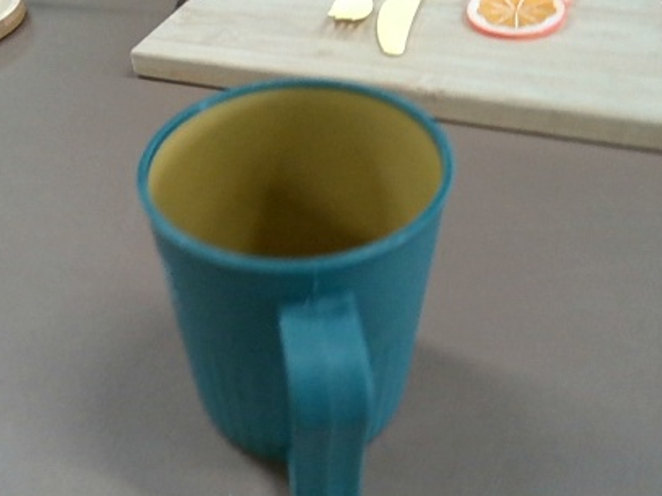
Suppose you list the objects from nearest to farthest relative to the camera. Is the small handle seen at (324,339) listed later than the cup seen at (295,192)? no
If a photographer sorted just the small handle seen at (324,339) and the cup seen at (295,192) into near and far layers, would the cup seen at (295,192) go in the foreground or the background? the background
Claim one: the small handle seen at (324,339) is longer than the cup seen at (295,192). Claim two: the small handle seen at (324,339) is shorter than the cup seen at (295,192). Which one can be rejected, claim one or claim two? claim one
